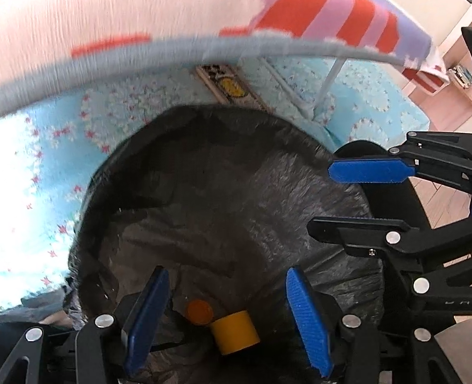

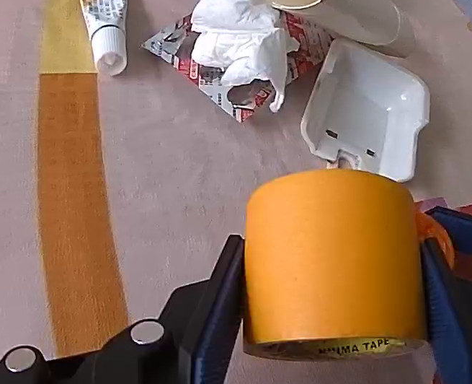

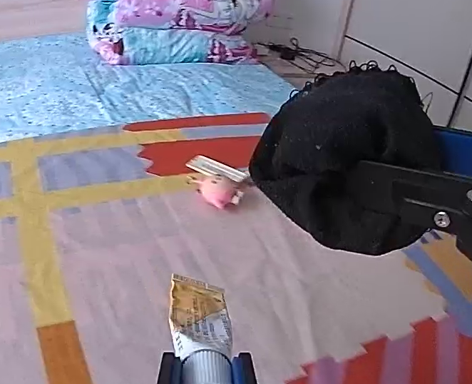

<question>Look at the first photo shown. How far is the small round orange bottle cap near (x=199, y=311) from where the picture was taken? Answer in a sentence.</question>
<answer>The camera is 260 millimetres from the small round orange bottle cap near (x=199, y=311).</answer>
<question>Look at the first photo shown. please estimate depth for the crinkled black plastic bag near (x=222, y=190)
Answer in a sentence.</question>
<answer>Its depth is about 231 millimetres.</answer>
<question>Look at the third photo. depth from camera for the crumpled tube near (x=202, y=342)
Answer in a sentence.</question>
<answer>It's 123 millimetres away.</answer>
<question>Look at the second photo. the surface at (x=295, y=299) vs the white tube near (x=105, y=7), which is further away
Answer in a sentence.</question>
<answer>The white tube near (x=105, y=7) is farther.</answer>
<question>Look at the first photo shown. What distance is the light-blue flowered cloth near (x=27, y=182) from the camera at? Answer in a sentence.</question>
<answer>It's about 251 millimetres away.</answer>
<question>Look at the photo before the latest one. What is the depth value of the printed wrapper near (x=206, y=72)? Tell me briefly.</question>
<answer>Around 184 millimetres.</answer>
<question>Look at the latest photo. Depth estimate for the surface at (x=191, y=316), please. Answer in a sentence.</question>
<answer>I'd estimate 132 millimetres.</answer>
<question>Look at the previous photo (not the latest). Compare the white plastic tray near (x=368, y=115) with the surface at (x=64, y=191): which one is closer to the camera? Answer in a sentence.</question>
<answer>The surface at (x=64, y=191) is nearer.</answer>
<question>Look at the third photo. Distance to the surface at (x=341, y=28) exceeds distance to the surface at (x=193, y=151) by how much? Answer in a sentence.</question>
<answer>It's 1924 millimetres farther away.</answer>
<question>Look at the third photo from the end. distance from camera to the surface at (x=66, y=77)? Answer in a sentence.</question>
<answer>I'd estimate 58 millimetres.</answer>
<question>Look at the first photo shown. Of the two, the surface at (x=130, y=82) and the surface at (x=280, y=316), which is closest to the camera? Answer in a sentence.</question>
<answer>I'd say the surface at (x=280, y=316).</answer>
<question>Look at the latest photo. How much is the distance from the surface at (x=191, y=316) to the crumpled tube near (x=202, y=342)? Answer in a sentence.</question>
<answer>The distance is about 12 millimetres.</answer>
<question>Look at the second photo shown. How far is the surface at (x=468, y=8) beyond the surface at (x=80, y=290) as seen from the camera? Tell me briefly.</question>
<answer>Just about 185 millimetres.</answer>
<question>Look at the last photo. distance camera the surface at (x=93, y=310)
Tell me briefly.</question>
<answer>Roughly 264 millimetres from the viewpoint.</answer>
